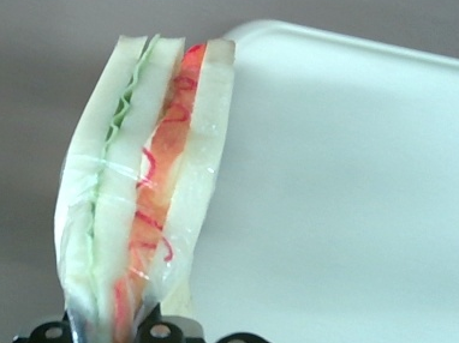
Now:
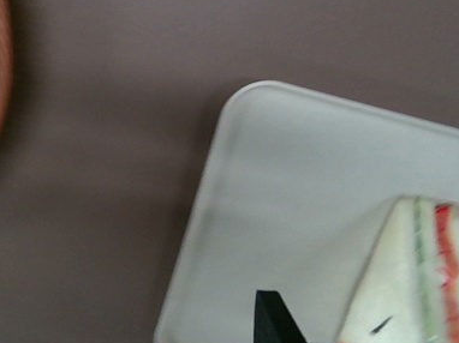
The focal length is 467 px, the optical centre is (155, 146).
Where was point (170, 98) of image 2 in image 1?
hidden
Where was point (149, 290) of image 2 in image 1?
hidden
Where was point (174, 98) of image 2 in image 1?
hidden
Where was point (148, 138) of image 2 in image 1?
hidden
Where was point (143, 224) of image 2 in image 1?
hidden
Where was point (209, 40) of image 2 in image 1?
out of view
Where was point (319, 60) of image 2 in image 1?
out of view
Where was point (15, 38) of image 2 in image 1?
out of view
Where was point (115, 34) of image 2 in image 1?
out of view
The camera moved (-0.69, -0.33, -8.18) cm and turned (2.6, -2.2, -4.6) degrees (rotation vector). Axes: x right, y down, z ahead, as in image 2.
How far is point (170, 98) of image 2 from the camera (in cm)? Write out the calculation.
Same point in image 1: hidden, so can't triangulate
Depth ≈ 35.6 cm
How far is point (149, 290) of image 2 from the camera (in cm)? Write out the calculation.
Same point in image 1: hidden, so can't triangulate
Depth ≈ 40.2 cm
